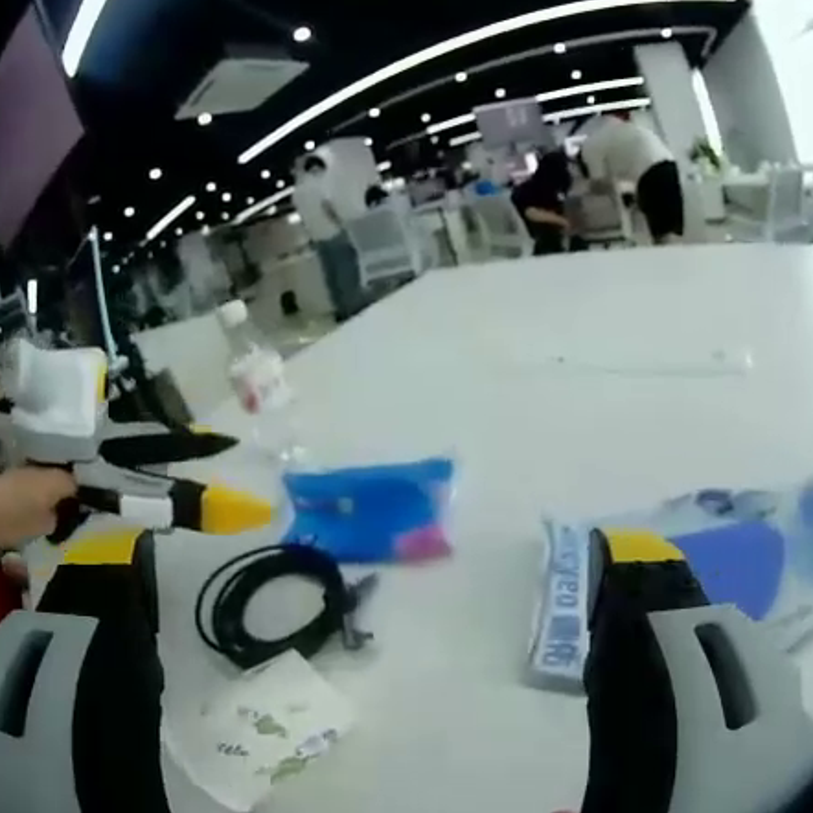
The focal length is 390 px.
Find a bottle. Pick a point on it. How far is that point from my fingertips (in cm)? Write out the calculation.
Where the fingertips would meet: pixel (399, 525), depth ≈ 12.8 cm
Bottle: pixel (258, 381), depth ≈ 38.0 cm
Ahead = object depth - fingertip depth = 38.0 - 12.8 = 25.2 cm
Right of the fingertips ≈ -11.9 cm
Down from the fingertips ≈ -4.0 cm
Total distance = √(ahead² + right² + down²) = √(25.2² + (-11.9)² + (-4.0)²) = 28.2 cm
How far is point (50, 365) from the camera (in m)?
0.172
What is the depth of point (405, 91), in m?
4.342
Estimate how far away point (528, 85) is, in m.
4.236
